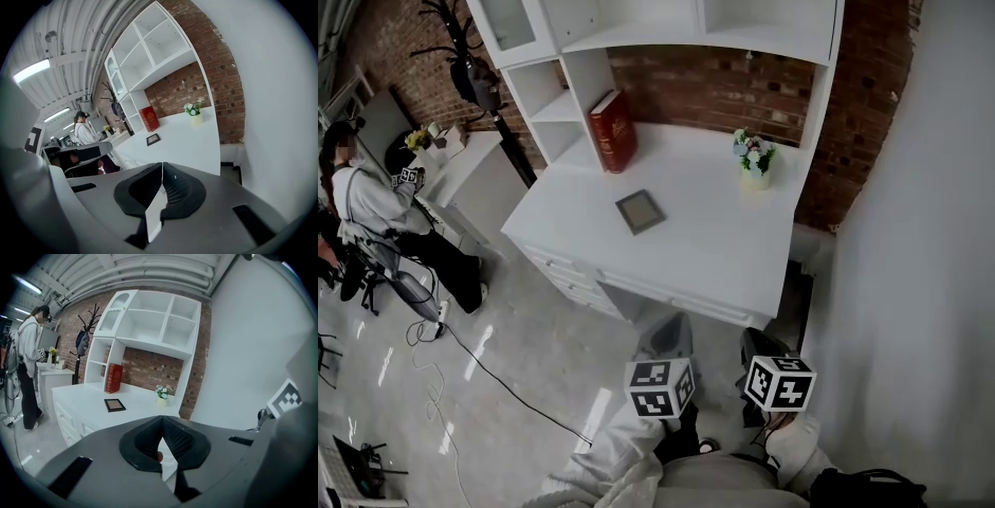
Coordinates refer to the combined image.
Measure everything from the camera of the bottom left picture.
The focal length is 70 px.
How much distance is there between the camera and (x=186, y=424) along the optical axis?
73 millimetres

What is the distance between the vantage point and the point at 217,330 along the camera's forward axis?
2.239 ft

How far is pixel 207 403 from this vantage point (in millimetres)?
684

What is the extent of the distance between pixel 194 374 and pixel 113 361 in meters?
0.91

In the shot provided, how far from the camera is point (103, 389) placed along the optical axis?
1.957 ft

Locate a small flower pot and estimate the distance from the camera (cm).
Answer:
(161, 395), 63.9 cm

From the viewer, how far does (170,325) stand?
0.68 metres

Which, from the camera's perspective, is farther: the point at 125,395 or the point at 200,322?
the point at 200,322

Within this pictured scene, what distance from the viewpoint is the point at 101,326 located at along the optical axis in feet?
1.78

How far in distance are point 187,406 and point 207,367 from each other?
1.811 ft

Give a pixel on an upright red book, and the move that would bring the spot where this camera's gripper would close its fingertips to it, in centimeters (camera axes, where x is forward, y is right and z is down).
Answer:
(113,378), offset (51.6, -43.3, -7.0)

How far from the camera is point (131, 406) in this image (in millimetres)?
525

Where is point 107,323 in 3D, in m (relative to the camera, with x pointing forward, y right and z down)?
(0.543, -0.521, -0.565)

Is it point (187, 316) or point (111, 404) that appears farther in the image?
point (187, 316)

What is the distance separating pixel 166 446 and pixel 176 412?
0.36 m

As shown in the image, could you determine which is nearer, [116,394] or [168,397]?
[116,394]

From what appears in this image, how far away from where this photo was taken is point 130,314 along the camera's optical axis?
0.60 meters

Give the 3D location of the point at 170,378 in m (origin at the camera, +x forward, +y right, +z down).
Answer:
(0.880, 0.124, -0.034)

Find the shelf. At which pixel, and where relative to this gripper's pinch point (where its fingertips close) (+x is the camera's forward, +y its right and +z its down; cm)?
[170, 319], offset (48.0, 8.6, -63.7)

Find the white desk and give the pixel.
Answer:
[80, 396]

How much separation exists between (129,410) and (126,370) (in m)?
0.58
